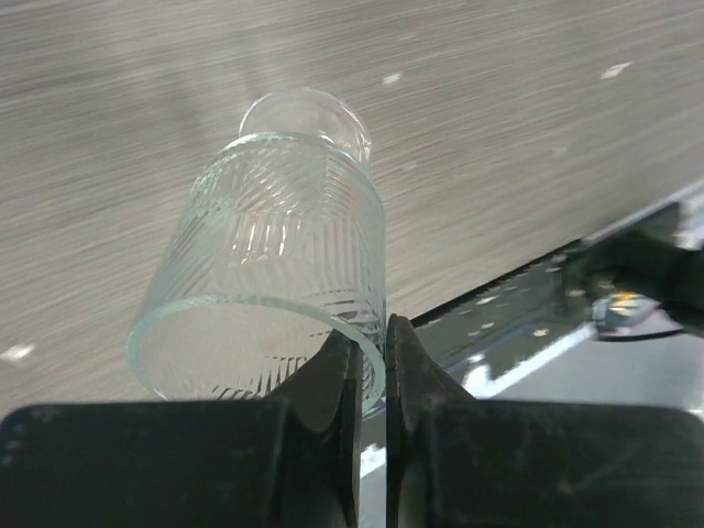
How far is pixel (479, 242) to pixel (264, 332) (m)?
Answer:
0.289
Kindly provide the distance between pixel (437, 43) and pixel (686, 196). [m]
Answer:
0.403
How far does pixel (682, 380) sit from pixel (543, 219) (m)?
Answer:
0.477
Of the two, pixel (686, 196) and pixel (543, 219), which is closest to the camera?
Answer:
pixel (543, 219)
